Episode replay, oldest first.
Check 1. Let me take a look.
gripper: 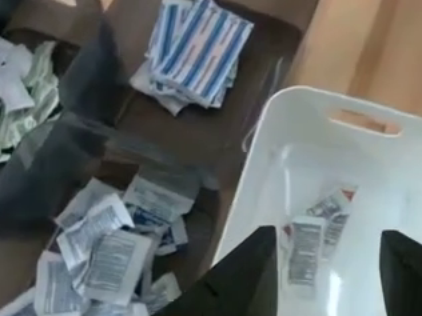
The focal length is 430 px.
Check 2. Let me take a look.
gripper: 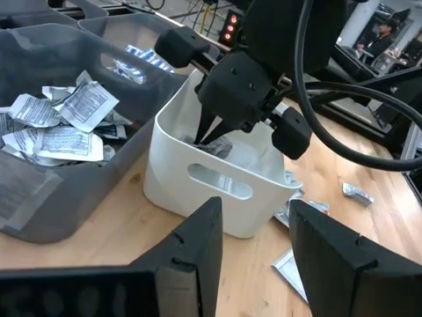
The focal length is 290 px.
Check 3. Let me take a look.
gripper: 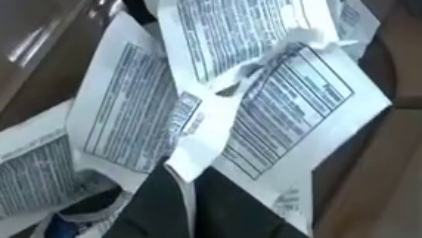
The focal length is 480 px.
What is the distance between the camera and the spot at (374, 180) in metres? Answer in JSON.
{"estimate_m": 0.201}
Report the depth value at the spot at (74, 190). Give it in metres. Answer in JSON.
{"estimate_m": 0.141}
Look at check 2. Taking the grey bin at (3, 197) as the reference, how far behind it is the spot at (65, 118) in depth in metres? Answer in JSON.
{"estimate_m": 0.076}
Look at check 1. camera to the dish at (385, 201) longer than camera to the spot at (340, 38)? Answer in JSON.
{"estimate": false}
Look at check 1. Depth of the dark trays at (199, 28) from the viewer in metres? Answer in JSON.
{"estimate_m": 0.384}
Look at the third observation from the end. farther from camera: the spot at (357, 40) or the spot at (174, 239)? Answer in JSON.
{"estimate": "spot at (357, 40)"}
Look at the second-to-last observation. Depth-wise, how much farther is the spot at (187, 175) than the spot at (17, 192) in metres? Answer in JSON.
{"estimate_m": 0.064}
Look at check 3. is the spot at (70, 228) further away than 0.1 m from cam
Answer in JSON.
{"estimate": true}
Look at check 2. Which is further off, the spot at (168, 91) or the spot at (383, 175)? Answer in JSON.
{"estimate": "spot at (383, 175)"}
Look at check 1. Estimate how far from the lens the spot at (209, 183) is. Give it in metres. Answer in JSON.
{"estimate_m": 0.363}
